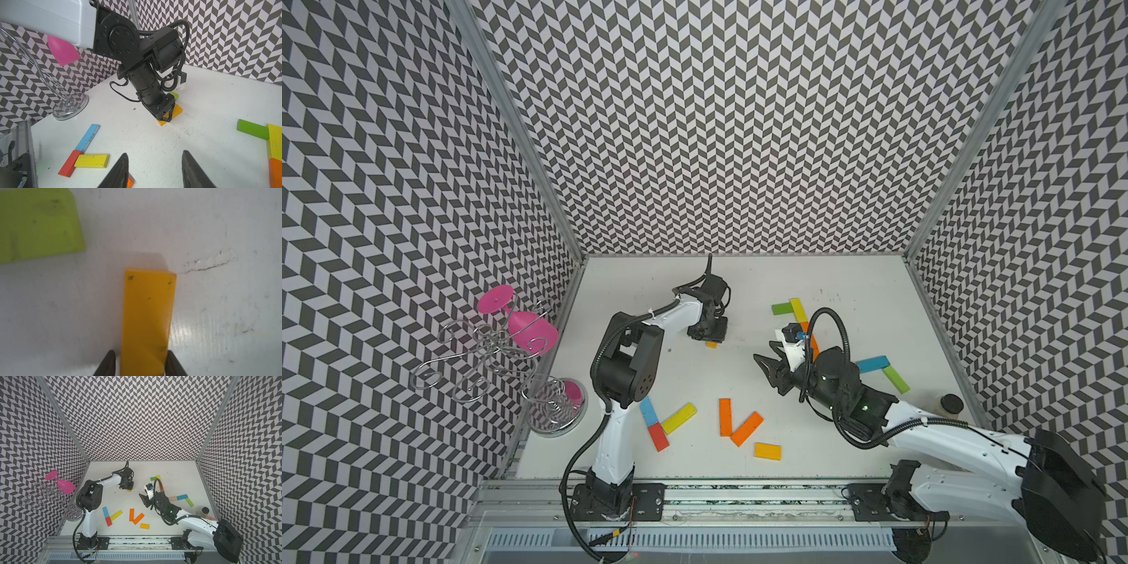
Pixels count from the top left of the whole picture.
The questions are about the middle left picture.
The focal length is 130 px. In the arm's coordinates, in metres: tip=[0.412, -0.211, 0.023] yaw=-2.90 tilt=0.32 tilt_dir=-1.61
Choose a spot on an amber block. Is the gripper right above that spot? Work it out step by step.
Amber block: at (146, 316)
Where the gripper would land: (133, 353)
Gap right in the image: about 0.006 m
Gap up in the image: about 0.034 m
Image right, in the arm's axes = (cos(yaw), sin(yaw)) = (cos(-2.90), sin(-2.90)) = (-0.971, -0.239)
Image up, in the arm's axes = (-sin(yaw), cos(yaw)) = (0.239, -0.971)
Move = gap right * image right + gap up * image up = 0.006 * (-0.971, -0.239) + 0.034 * (0.239, -0.971) = (0.002, -0.034) m
New position = tip + move = (0.412, -0.211) + (0.002, -0.034) = (0.414, -0.245) m
Distance to move = sqrt(0.002^2 + (-0.034)^2) = 0.034 m
Lined up (within 0.02 m)? 0.034 >= 0.02, so no
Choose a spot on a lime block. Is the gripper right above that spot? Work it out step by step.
Lime block: at (9, 224)
Where the gripper would land: (133, 353)
Gap right in the image: about -0.058 m
Gap up in the image: about 0.079 m
Image right, in the arm's axes = (cos(yaw), sin(yaw)) = (cos(-2.90), sin(-2.90)) = (-0.971, -0.239)
Image up, in the arm's axes = (-sin(yaw), cos(yaw)) = (0.239, -0.971)
Move = gap right * image right + gap up * image up = -0.058 * (-0.971, -0.239) + 0.079 * (0.239, -0.971) = (0.075, -0.063) m
New position = tip + move = (0.412, -0.211) + (0.075, -0.063) = (0.487, -0.274) m
Distance to move = sqrt(0.075^2 + (-0.063)^2) = 0.098 m
Lined up (within 0.02 m)? 0.098 >= 0.02, so no
